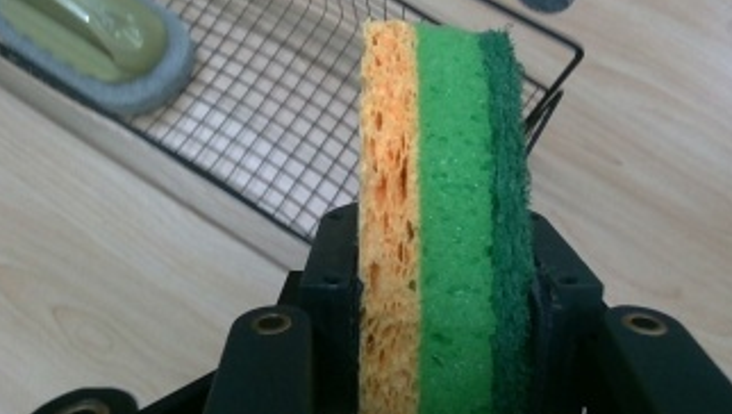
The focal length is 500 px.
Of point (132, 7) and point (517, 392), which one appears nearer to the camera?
point (517, 392)

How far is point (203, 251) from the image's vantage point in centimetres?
31.8

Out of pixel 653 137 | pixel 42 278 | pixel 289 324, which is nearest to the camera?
pixel 289 324

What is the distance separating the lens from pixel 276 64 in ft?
1.15

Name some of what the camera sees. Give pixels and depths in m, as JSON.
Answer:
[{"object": "orange-and-green layered sponge", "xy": [444, 246], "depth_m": 0.073}]

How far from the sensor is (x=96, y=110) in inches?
13.14

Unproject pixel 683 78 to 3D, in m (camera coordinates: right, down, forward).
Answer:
(0.233, -0.094, 0.351)

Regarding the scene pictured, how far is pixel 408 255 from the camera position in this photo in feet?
0.24

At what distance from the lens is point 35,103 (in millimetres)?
342

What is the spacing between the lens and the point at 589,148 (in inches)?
13.26

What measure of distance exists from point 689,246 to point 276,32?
1.053 ft

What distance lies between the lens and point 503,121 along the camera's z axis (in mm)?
77

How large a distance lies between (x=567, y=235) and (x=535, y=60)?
5.11 inches

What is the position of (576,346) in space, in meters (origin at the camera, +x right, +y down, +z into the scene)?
(0.032, 0.021, 0.074)

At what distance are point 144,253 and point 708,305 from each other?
0.36 m

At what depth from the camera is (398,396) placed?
7.2cm

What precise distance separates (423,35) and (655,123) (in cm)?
32.6

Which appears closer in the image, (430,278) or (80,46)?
(430,278)
